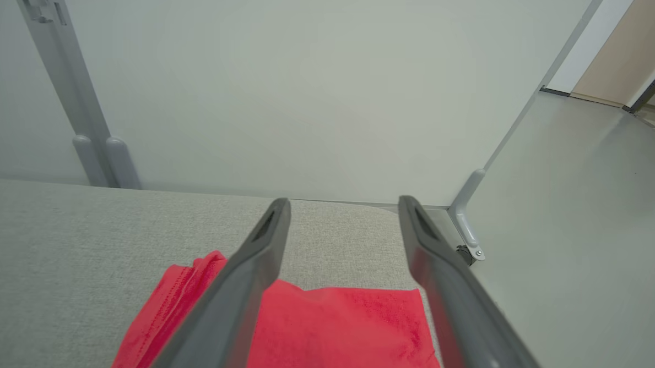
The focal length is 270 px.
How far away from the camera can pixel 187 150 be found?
65.0 centimetres

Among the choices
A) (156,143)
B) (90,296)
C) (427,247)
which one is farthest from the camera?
(156,143)

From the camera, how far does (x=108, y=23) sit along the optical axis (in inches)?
18.33

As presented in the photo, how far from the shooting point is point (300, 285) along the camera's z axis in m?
0.291

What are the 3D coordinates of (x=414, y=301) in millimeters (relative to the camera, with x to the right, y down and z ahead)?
(78, 106, 241)

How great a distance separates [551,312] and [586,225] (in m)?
0.548

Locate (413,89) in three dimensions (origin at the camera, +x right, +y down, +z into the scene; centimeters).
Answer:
(19.4, -21.1, 60.2)

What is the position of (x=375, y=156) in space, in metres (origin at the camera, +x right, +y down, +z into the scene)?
(0.128, -0.073, 0.715)

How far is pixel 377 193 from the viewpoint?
810 millimetres

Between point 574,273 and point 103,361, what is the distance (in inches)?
48.15

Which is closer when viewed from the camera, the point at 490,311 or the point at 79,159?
the point at 490,311

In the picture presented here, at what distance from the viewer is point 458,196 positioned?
2.801ft

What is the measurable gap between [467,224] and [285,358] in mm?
797

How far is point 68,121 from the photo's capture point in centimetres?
57.7

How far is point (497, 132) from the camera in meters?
0.708

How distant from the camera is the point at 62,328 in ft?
0.704

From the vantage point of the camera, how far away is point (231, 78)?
0.546 metres

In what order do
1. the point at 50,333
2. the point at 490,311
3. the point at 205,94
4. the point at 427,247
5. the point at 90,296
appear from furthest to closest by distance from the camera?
1. the point at 205,94
2. the point at 90,296
3. the point at 50,333
4. the point at 427,247
5. the point at 490,311

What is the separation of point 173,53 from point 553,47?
2.607ft

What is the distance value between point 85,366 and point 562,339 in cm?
97.8

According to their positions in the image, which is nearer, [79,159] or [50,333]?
[50,333]

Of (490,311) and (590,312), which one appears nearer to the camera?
(490,311)

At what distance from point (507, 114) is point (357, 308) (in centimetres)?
68.4
